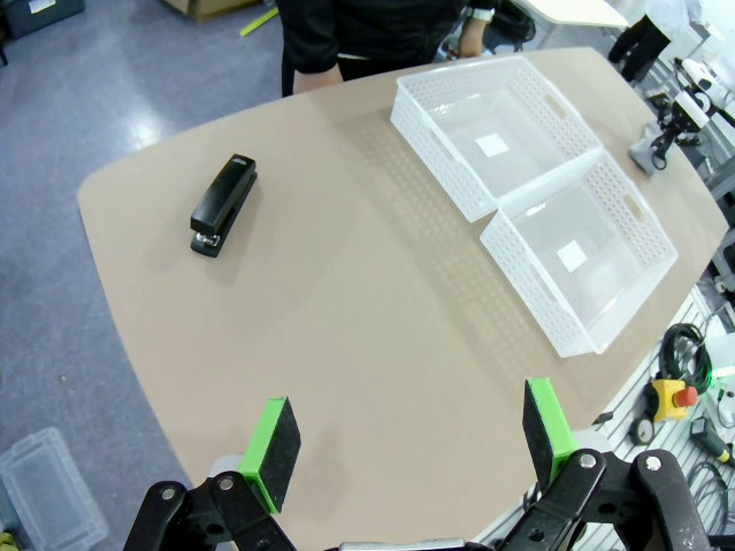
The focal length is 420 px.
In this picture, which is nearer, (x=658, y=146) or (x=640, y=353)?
(x=640, y=353)

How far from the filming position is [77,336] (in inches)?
45.85

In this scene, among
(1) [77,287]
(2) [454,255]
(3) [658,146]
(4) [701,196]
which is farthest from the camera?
(1) [77,287]

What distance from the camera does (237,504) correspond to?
0.279ft

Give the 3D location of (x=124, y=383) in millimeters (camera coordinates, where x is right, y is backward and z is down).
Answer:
(-783, -1156, 346)

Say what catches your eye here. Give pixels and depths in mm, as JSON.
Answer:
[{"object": "red stop button", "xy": [672, 399], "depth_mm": 613}, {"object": "black stapler", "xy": [223, 206], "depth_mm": 407}]

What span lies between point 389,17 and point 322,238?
1.372 feet

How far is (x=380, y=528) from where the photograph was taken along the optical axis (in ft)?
1.21

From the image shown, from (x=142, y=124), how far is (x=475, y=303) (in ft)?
5.45

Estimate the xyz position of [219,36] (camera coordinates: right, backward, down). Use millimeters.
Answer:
(-773, -1833, -1250)

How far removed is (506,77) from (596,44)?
9.688 ft

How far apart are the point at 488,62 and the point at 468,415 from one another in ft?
1.71

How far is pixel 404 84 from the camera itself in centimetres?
51.8

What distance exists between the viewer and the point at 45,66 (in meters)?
1.55

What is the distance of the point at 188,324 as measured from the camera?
0.40 meters

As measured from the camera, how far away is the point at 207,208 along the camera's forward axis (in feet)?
1.31

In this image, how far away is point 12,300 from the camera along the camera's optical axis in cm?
112.9

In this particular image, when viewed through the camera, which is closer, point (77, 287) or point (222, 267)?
point (222, 267)
